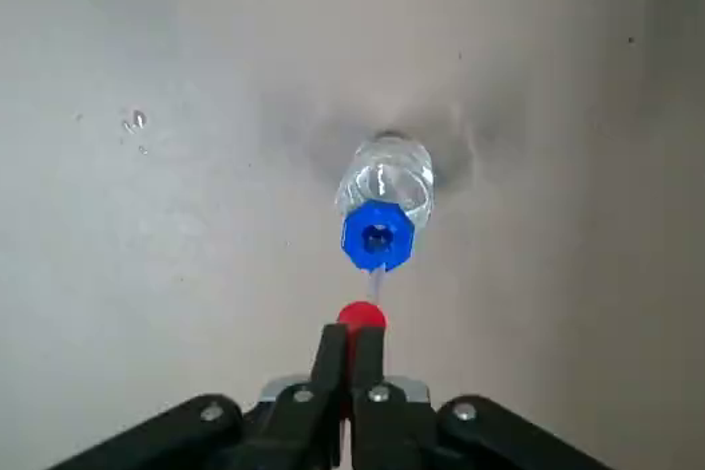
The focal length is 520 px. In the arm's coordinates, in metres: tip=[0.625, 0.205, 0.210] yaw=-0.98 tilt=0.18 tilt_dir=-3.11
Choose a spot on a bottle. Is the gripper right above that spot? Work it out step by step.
Bottle: at (384, 200)
Where the gripper would land: (386, 229)
Error right in the image ≈ -0.002 m
Error up in the image ≈ 0.009 m
Image right, in the arm's axes = (cos(yaw), sin(yaw)) = (cos(-0.98), sin(-0.98)) = (0.557, -0.830)
Image up, in the arm's axes = (-sin(yaw), cos(yaw)) = (0.830, 0.557)
Move = error right * image right + error up * image up = -0.002 * (0.557, -0.830) + 0.009 * (0.830, 0.557) = (0.006, 0.007) m
New position = tip + move = (0.625, 0.205) + (0.006, 0.007) = (0.631, 0.212) m
Length of the move = sqrt(0.006^2 + 0.007^2) = 0.009 m
Lined up (within 0.02 m)? 0.009 < 0.02, so yes
